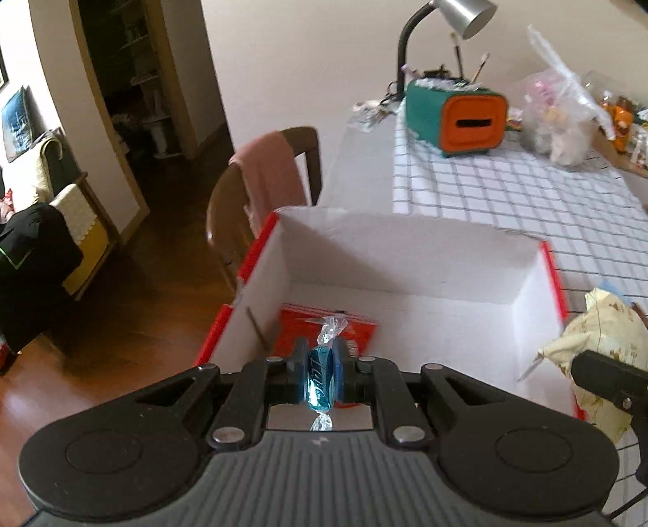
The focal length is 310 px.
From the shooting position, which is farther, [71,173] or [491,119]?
[71,173]

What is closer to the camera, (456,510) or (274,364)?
(456,510)

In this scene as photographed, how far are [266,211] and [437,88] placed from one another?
42.7 cm

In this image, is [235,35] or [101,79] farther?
[101,79]

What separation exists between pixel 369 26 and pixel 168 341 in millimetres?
1432

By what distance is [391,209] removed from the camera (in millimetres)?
461

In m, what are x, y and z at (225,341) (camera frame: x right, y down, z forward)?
(-0.075, 0.058, 0.219)

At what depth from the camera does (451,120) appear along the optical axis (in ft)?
1.64

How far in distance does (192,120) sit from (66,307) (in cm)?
185.6

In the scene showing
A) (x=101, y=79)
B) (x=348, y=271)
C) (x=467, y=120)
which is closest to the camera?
(x=348, y=271)

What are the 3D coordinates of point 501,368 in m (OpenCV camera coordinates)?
(0.185, 0.108, 0.267)

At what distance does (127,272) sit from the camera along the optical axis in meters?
1.52

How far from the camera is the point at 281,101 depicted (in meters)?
0.95

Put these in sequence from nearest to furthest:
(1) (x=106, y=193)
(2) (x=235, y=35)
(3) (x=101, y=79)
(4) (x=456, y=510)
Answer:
(4) (x=456, y=510) < (2) (x=235, y=35) < (1) (x=106, y=193) < (3) (x=101, y=79)

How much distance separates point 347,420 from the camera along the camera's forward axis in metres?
0.25

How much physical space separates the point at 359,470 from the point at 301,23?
1051 mm

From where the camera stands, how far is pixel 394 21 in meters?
0.69

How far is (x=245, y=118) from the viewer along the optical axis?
101.7cm

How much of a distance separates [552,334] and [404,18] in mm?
932

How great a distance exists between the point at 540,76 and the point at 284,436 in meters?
0.77

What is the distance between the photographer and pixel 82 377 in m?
1.07

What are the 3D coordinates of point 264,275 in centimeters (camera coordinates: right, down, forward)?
(-5.6, 1.1, 28.3)

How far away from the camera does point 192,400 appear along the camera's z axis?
0.07 metres
